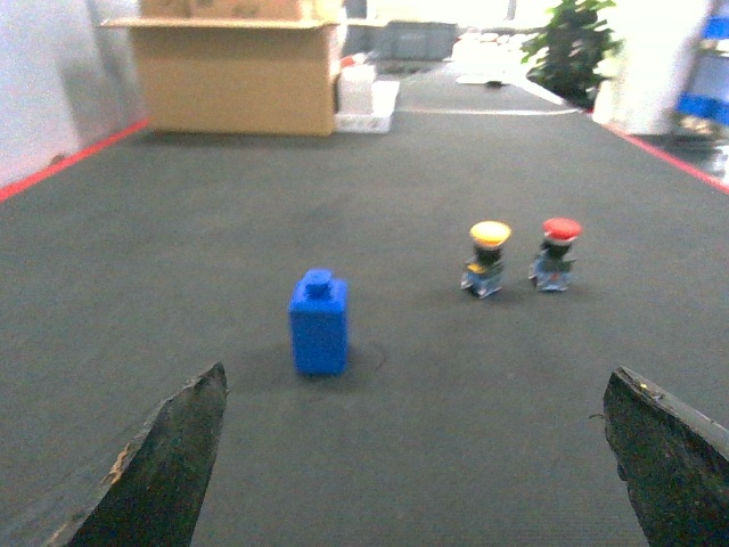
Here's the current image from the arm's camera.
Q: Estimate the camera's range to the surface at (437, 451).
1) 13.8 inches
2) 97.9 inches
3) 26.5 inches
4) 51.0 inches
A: 1) 13.8 inches
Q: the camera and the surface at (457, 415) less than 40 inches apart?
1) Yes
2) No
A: 1) Yes
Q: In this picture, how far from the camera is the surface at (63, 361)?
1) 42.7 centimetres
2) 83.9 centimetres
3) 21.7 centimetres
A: 1) 42.7 centimetres
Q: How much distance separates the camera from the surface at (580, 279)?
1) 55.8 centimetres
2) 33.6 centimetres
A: 1) 55.8 centimetres
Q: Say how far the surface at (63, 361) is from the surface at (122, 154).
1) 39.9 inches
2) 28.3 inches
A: 2) 28.3 inches
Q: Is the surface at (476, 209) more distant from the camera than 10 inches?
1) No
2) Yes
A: 2) Yes
